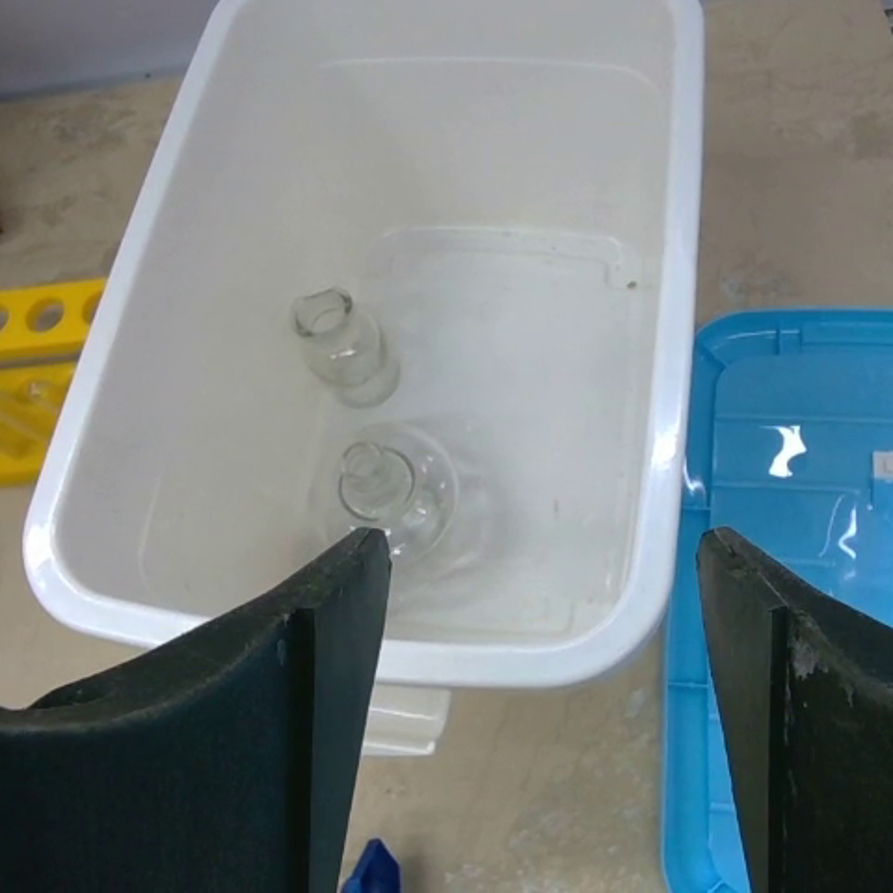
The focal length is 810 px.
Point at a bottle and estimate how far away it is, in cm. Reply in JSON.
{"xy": [352, 361], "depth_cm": 44.5}
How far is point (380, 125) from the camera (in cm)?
45.7
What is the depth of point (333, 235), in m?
0.482
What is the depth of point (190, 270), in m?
0.353
